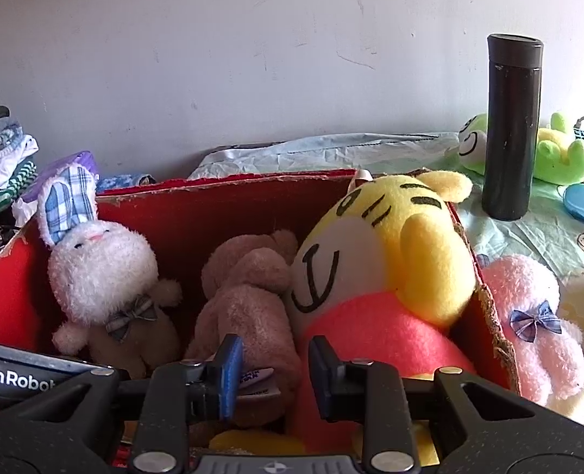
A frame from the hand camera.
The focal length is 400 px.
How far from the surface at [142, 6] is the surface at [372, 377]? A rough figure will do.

0.71 m

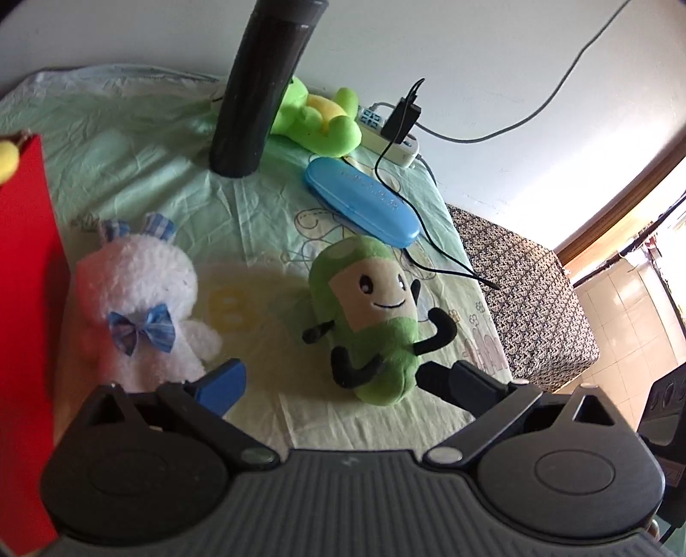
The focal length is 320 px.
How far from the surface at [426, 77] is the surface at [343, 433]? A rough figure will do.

0.60 m

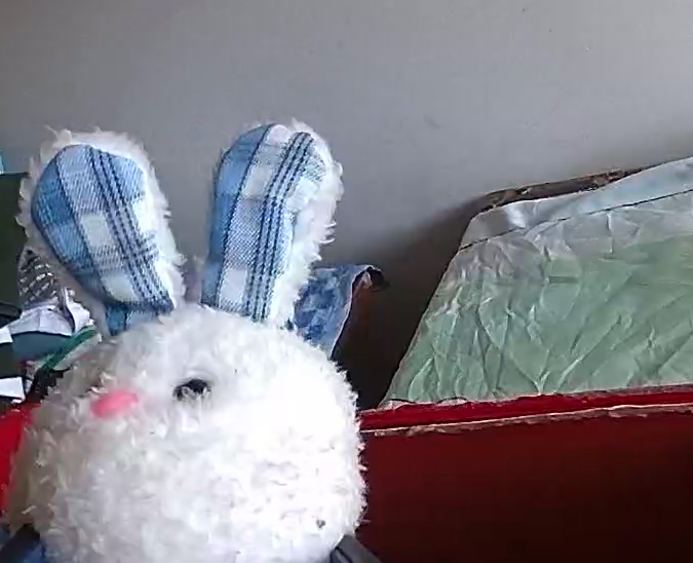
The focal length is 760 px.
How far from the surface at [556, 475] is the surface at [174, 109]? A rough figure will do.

0.67 m

